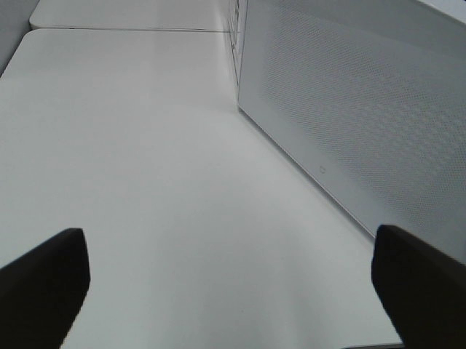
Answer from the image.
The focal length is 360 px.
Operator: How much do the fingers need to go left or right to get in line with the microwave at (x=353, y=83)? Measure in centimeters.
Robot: Close to 11.8 centimeters to the right.
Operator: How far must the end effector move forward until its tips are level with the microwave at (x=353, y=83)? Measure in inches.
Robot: About 9.4 inches along the axis.
